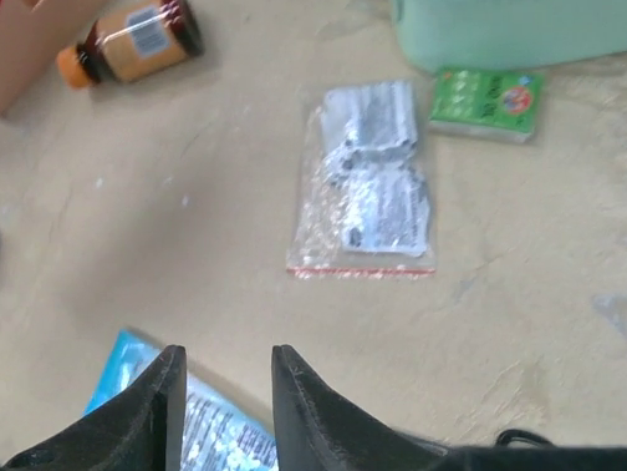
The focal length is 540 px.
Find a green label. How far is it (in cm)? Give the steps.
Pixel: (489, 99)
Edges: (436, 90), (537, 104)
Span in pixels = √((537 - 436)² + (104 - 90)²) = 102 px
True span ≈ 5.5 cm
Depth = focal length × true span / span in pixels = 540 × 5.5 / 102 = 29.1 cm
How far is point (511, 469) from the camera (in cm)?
3.4
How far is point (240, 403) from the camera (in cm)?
34.3
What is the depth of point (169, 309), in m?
0.367
